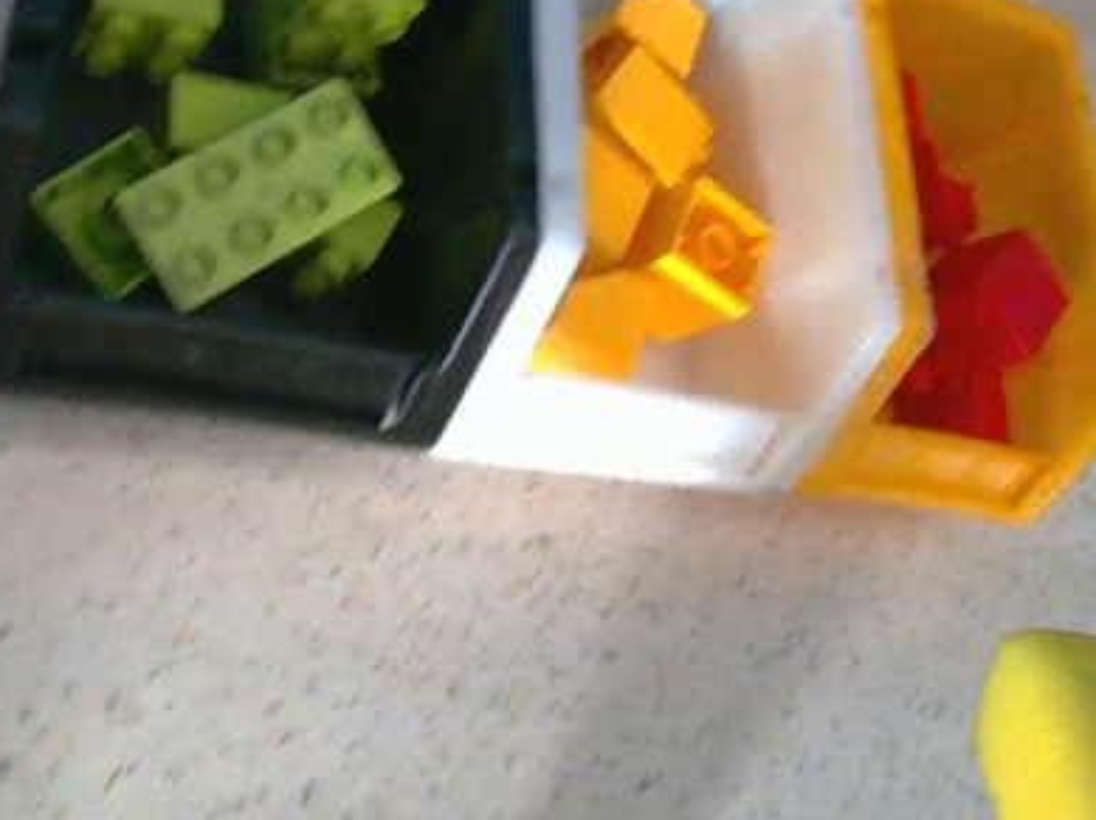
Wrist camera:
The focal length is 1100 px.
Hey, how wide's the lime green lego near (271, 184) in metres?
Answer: Approx. 0.031 metres
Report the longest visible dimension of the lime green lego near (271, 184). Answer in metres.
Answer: Approx. 0.065 metres
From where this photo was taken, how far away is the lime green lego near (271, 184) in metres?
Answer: Approx. 0.264 metres
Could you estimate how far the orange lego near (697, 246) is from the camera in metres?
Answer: Approx. 0.327 metres
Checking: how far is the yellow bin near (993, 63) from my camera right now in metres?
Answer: Approx. 0.411 metres
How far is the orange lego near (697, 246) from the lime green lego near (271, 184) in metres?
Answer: Approx. 0.135 metres
